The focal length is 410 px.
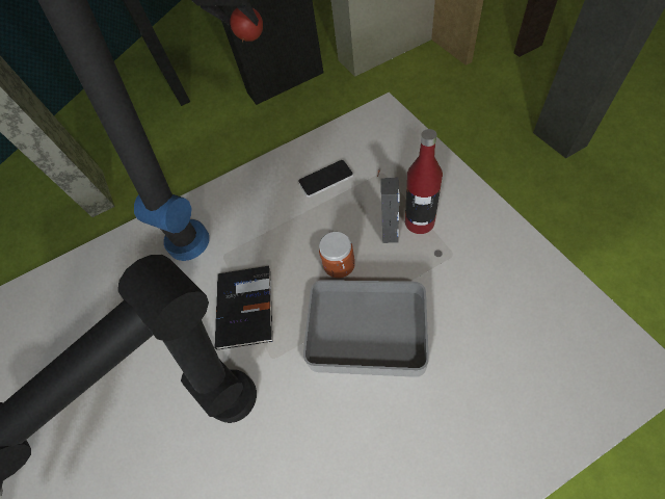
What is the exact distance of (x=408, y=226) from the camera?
103.8cm

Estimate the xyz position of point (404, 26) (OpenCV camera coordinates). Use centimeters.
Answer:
(44.3, -136.6, 251.8)

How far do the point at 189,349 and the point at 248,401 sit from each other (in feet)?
0.962

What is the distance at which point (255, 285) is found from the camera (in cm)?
100.7

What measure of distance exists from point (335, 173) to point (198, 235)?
41.1 centimetres

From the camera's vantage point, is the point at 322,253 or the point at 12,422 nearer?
the point at 12,422

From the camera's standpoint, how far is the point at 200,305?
542mm

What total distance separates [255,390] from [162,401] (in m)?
0.213

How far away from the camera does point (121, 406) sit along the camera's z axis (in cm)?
90.9

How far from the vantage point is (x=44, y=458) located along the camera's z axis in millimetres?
872

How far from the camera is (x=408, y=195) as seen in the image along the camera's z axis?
3.095ft

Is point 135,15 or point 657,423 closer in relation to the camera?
point 657,423

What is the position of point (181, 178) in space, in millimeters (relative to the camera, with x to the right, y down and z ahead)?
(-862, -406, 2342)

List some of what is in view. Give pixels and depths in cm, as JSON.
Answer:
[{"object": "bin", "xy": [367, 327], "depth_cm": 92.9}, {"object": "bottle", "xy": [423, 186], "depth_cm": 88.3}, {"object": "phone", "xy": [325, 178], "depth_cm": 116.4}, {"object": "box", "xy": [390, 209], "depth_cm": 91.7}]

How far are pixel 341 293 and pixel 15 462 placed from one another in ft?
2.129

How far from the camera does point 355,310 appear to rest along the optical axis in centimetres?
95.4

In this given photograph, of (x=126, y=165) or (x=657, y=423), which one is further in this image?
(x=657, y=423)

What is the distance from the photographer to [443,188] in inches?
43.53
